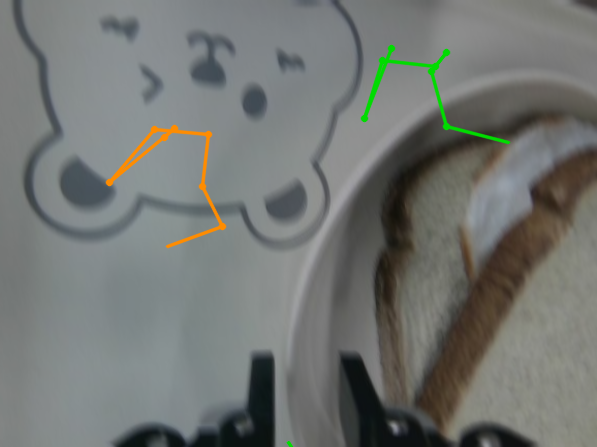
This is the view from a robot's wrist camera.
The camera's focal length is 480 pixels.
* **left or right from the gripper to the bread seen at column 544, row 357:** right
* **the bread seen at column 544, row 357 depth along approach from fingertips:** 0.036 meters
